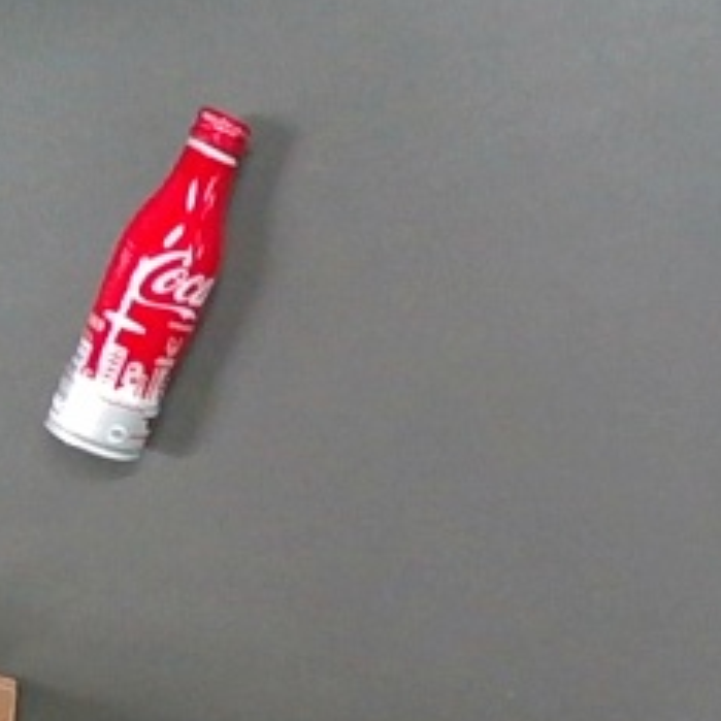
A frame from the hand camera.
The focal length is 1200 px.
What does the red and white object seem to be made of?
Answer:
Aluminum or similar metal
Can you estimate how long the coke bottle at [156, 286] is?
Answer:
7.7 in
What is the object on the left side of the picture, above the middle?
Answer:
It is a red and white Coca-Cola bottle.
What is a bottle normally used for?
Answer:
It is used for holding drinks.
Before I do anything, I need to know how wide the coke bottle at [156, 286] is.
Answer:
2.0 in
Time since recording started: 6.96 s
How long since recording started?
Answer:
It has been 6.96 seconds since recording started.
